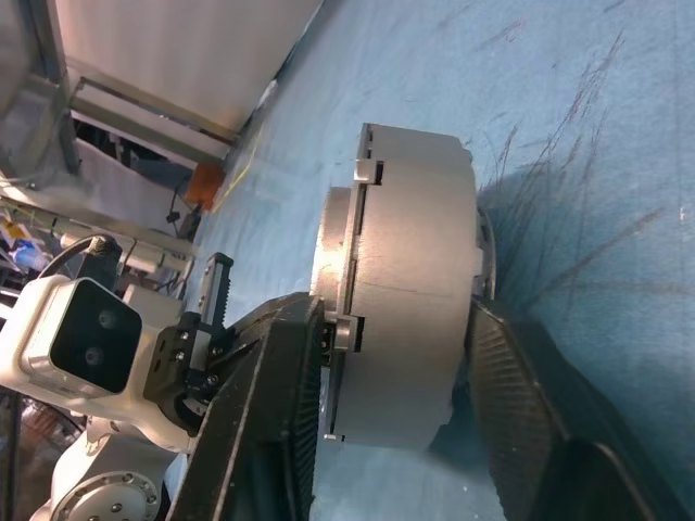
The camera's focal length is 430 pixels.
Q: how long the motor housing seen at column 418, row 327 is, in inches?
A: Probably 3.3 in.
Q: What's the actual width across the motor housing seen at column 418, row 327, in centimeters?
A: About 3.7 cm, judging by the image.
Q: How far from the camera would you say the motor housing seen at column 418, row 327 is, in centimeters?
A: Looks like 9.2 cm.
